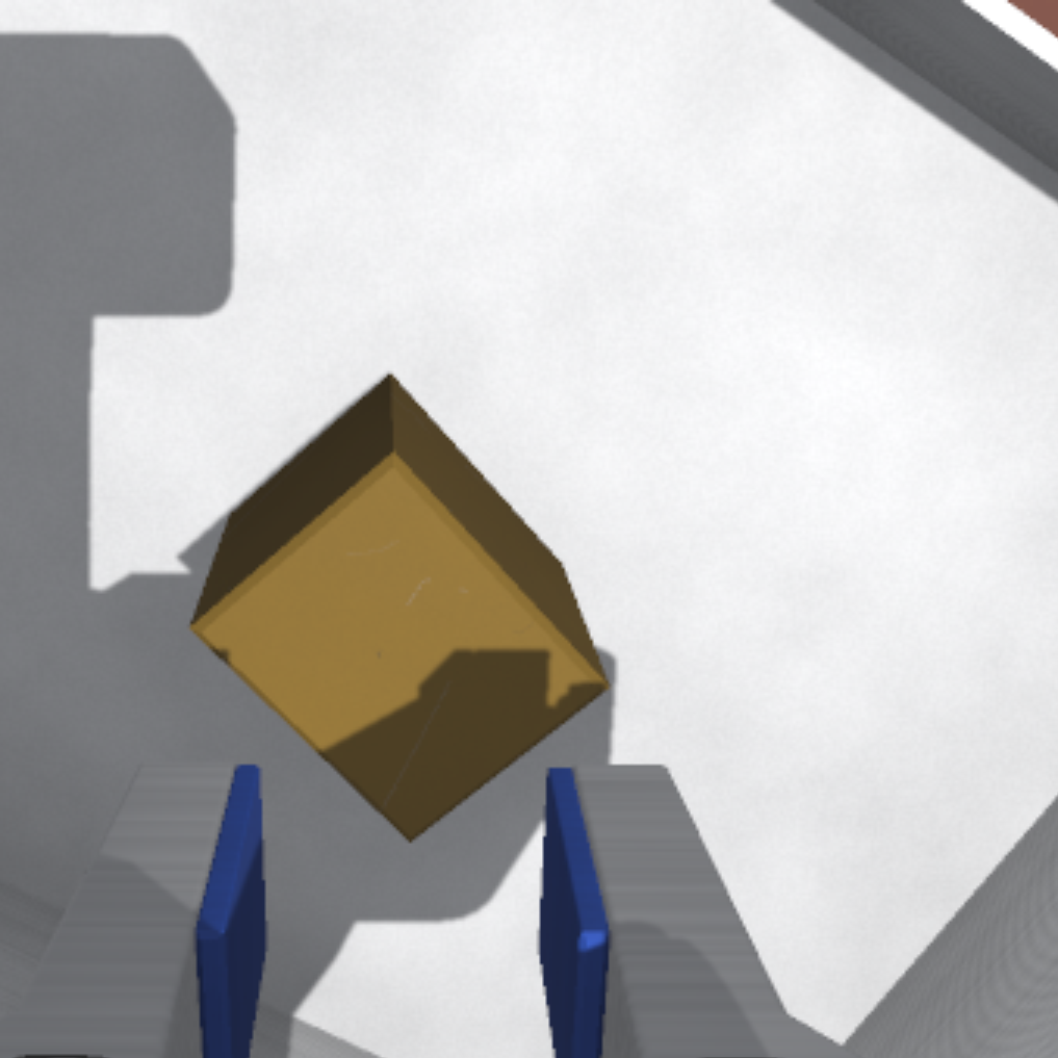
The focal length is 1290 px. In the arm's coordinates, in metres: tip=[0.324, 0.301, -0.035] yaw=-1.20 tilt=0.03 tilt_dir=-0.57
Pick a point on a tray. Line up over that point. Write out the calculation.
Tray: pixel (647, 282)
Going straight down, the gripper lands at: (397, 672)
Gap right in the picture ≈ 0.038 m
Gap up in the picture ≈ 0.042 m
Picture right, in the arm's axes = (cos(yaw), sin(yaw)) = (cos(-1.20), sin(-1.20)) = (0.362, -0.932)
Picture up, in the arm's axes = (-sin(yaw), cos(yaw)) = (0.932, 0.362)
Move = gap right × picture right + gap up × picture up = 0.038 × (0.362, -0.932) + 0.042 × (0.932, 0.362) = (0.053, -0.020) m
Target = tip + move = (0.324, 0.301) + (0.053, -0.020) = (0.377, 0.281) m
Length of the move = √(0.053² + (-0.020)²) = 0.057 m
Lined up to begin with (within 0.02 m)? 0.057 ≥ 0.02, so no
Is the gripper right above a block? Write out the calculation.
Block: pixel (397, 613)
Going straight down, the gripper lands at: (397, 672)
Gap right in the picture ≈ 0.000 m
Gap up in the picture ≈ 0.009 m
Picture right, in the arm's axes = (cos(yaw), sin(yaw)) = (cos(-1.20), sin(-1.20)) = (0.362, -0.932)
Picture up, in the arm's axes = (-sin(yaw), cos(yaw)) = (0.932, 0.362)
Move = gap right × picture right + gap up × picture up = 0.000 × (0.362, -0.932) + 0.009 × (0.932, 0.362) = (0.008, 0.003) m
Target = tip + move = (0.324, 0.301) + (0.008, 0.003) = (0.332, 0.304) m
Length of the move = √(0.008² + 0.003²) = 0.009 m
Lined up (within 0.02 m)? 0.009 < 0.02, so yes
